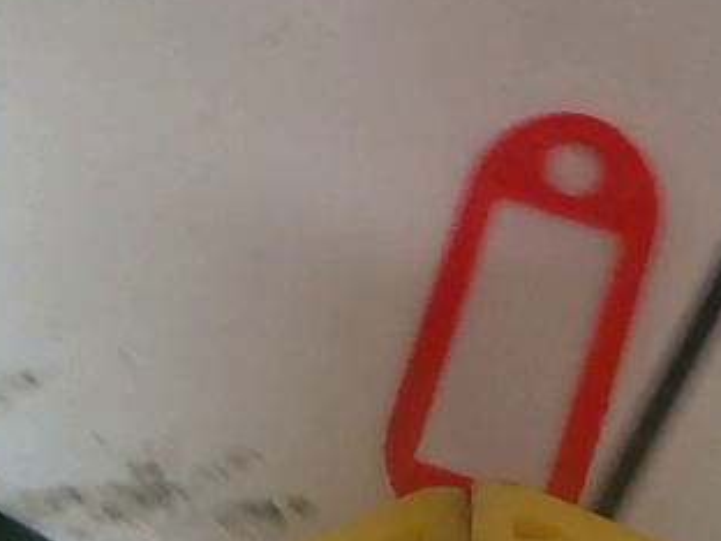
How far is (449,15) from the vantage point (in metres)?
0.103

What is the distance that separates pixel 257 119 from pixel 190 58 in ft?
0.035

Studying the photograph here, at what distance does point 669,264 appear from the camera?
0.328 feet

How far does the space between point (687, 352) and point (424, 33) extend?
47 millimetres

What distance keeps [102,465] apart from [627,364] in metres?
0.059

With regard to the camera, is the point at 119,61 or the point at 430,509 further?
the point at 119,61

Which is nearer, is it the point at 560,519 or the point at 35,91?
the point at 560,519

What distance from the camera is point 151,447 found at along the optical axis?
10.5 centimetres

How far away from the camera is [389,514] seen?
8.5cm

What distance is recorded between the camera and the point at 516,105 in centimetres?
10.2

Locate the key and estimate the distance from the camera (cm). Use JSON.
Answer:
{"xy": [525, 306], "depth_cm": 10.1}

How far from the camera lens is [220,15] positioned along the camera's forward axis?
0.345 feet

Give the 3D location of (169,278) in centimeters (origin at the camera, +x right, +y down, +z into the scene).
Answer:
(-2.1, 0.1, 10.5)

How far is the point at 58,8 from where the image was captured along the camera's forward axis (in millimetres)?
107

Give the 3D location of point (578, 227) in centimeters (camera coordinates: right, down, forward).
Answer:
(2.5, -0.5, 10.1)

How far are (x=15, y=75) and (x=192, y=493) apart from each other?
0.169ft

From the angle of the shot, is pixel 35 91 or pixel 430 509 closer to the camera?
pixel 430 509

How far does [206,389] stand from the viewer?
4.10 inches
